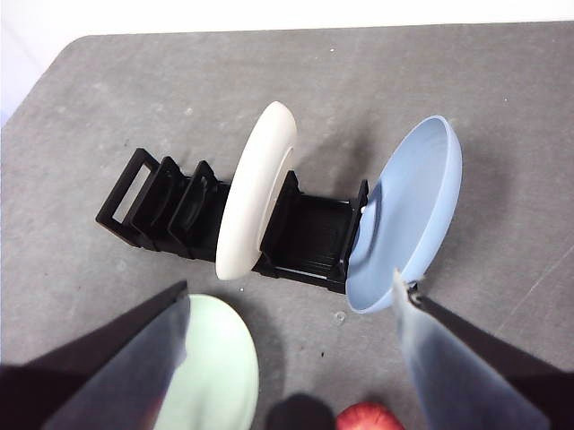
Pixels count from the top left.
In image terms, the vertical direction the blue plate at (407, 215) must move to reach the apple is down.
From the camera's view, the hand is located, with respect to the apple, on the left.
For it to be horizontally centred in the picture, the blue plate at (407, 215) would have to travel to the left.
